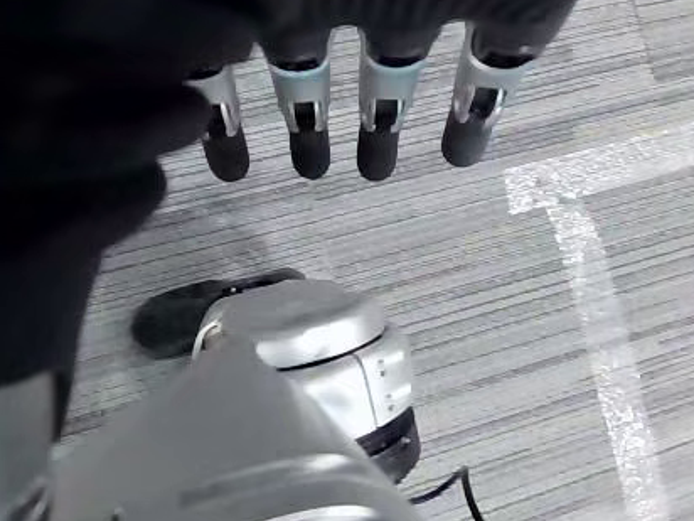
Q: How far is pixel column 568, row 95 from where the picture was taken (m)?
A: 0.609 meters, roughly.
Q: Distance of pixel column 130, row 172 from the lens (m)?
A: Pixel column 130, row 172 sits about 0.059 meters away.
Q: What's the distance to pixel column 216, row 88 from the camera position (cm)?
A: That's 14.3 centimeters.
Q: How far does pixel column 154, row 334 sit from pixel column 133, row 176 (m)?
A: Around 0.509 meters, point to point.
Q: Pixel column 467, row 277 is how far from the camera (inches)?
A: Pixel column 467, row 277 sits about 23.4 inches away.
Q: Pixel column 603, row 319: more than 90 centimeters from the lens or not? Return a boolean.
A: false
